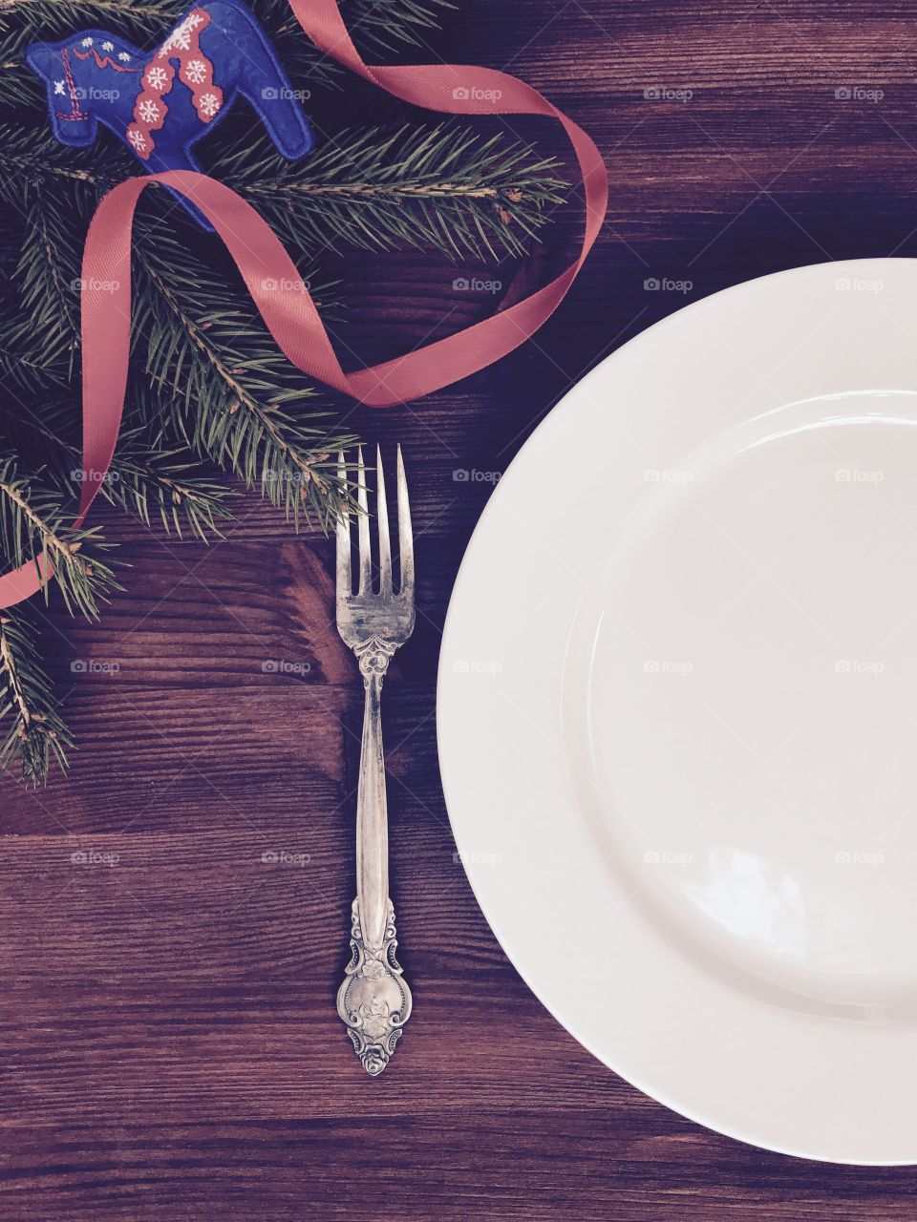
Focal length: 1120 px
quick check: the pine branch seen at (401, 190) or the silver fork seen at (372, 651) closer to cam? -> the pine branch
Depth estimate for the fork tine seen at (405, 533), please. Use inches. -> 13.6 inches
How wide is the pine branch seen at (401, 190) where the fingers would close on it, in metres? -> 0.032 metres
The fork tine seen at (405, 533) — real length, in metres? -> 0.047 metres
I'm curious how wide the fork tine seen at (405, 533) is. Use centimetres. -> 0.4 centimetres
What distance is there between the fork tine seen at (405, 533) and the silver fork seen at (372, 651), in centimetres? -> 3.8 centimetres
